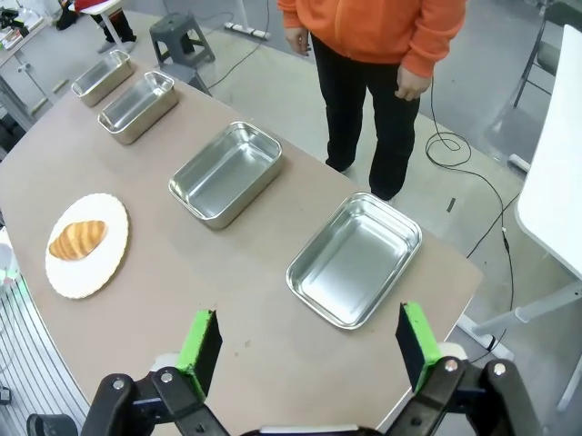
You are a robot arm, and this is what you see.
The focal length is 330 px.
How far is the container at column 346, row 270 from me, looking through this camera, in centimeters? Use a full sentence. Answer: From the viewpoint of this photo, the container at column 346, row 270 is 49 cm away.
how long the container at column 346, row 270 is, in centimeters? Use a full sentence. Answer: At full length, the container at column 346, row 270 measures close to 19 cm.
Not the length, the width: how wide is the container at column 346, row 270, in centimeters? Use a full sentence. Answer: The container at column 346, row 270 is roughly 13 cm across.
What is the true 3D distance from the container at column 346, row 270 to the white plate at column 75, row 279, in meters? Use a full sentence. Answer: As the crow flies, the container at column 346, row 270 to the white plate at column 75, row 279 is 0.49 m.
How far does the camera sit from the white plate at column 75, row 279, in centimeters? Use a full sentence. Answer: The estimated depth of the white plate at column 75, row 279 from the camera is 52 cm.
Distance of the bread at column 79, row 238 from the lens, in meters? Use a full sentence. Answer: Measured from the camera, the bread at column 79, row 238 is 0.53 m away.
